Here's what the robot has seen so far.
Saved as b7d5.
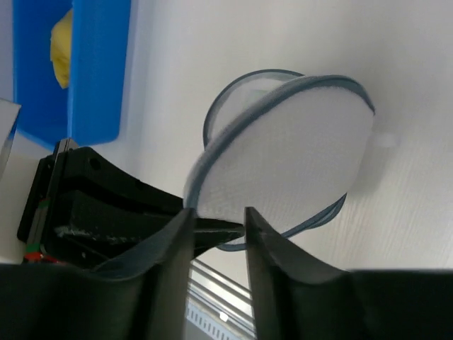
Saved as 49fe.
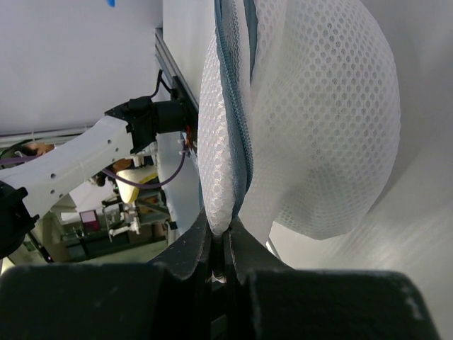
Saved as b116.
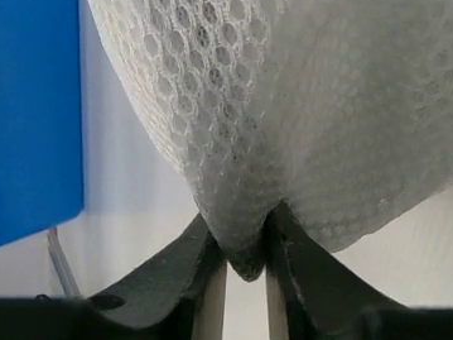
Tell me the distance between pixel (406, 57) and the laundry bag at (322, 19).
3.1 cm

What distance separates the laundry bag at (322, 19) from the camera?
8.5 cm

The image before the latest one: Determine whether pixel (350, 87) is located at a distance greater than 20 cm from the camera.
no

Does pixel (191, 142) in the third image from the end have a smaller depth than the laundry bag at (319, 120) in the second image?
no

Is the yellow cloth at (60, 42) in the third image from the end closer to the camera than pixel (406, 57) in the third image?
no

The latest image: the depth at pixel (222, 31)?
8.2 cm

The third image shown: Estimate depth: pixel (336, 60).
10.1 cm

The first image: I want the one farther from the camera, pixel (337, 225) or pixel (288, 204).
pixel (337, 225)

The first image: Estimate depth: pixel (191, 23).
49.0 cm

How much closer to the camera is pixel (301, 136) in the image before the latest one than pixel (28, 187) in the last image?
45.8 cm

